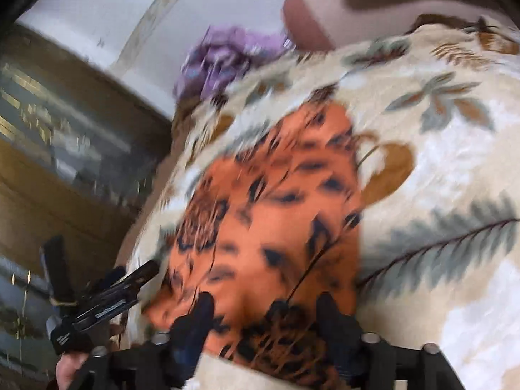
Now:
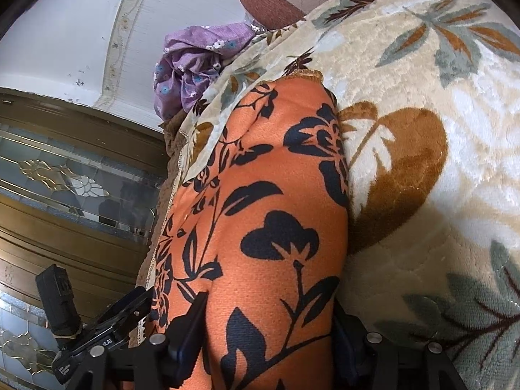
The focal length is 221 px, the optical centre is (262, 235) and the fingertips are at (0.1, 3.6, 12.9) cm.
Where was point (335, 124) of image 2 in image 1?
[351, 141]
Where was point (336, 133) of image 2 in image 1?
[351, 146]
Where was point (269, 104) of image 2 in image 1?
[314, 120]
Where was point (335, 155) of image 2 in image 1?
[349, 159]
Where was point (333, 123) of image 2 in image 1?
[350, 140]
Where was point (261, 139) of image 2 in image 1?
[306, 141]
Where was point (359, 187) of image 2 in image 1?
[362, 178]
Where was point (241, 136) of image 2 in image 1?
[290, 137]
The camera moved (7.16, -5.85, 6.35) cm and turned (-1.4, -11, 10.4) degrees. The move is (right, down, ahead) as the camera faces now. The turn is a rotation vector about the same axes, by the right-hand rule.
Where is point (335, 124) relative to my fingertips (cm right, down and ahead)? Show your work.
Same point in image 1: (351, 141)
Lens distortion: too large to triangulate
Estimated depth ~ 12.1 cm
Right of the camera ~ 4.6 cm
Down from the camera ~ -7.0 cm
From the fingertips = (right, down, depth) - fingertips = (4.6, -7.0, 12.1) - (0.1, 3.6, 12.9) = (4.5, -10.6, -0.8) cm
Is that point where the fingertips would close? no
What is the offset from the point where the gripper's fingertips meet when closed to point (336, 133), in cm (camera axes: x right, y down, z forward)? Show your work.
Same point in image 1: (351, 146)
Lens distortion: too large to triangulate
Estimated depth ~ 11.9 cm
Right of the camera ~ 4.5 cm
Down from the camera ~ -6.3 cm
From the fingertips = (right, down, depth) - fingertips = (4.5, -6.3, 11.9) - (0.1, 3.6, 12.9) = (4.4, -9.9, -1.0) cm
Is that point where the fingertips would close? no
